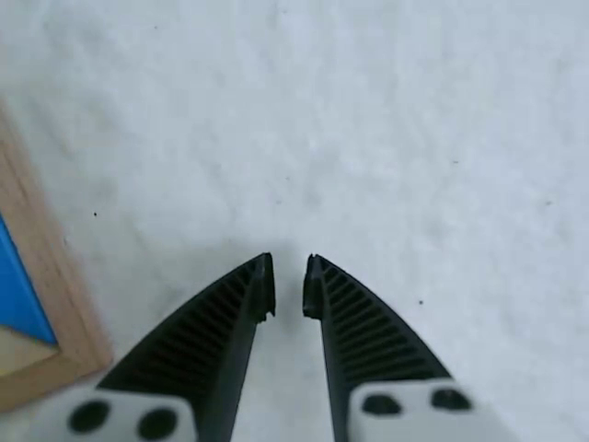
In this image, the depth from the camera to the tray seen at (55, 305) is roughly 13.8 cm.
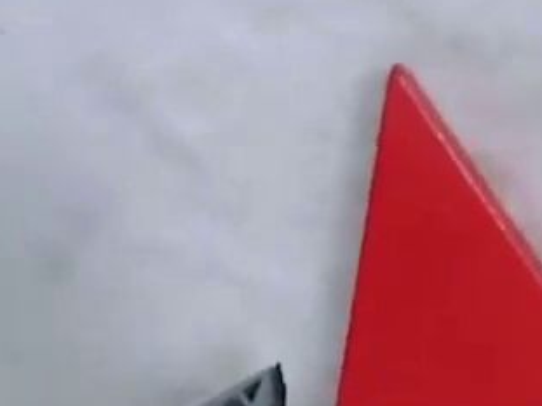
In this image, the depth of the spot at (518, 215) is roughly 12.3 cm.
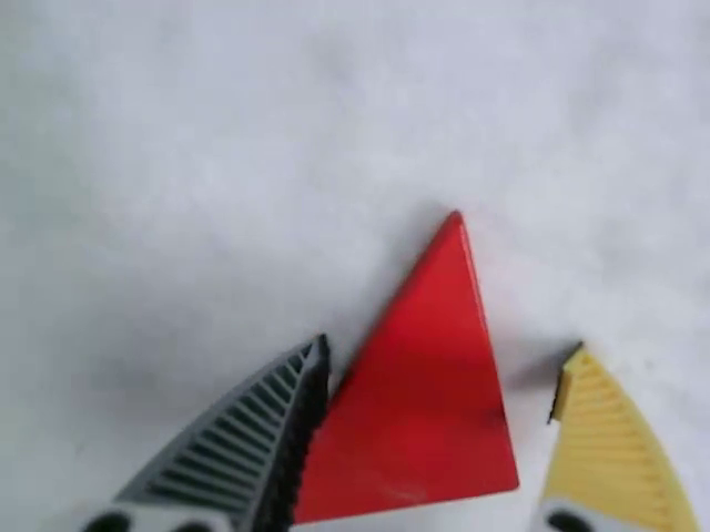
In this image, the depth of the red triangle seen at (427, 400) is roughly 11.8 cm.
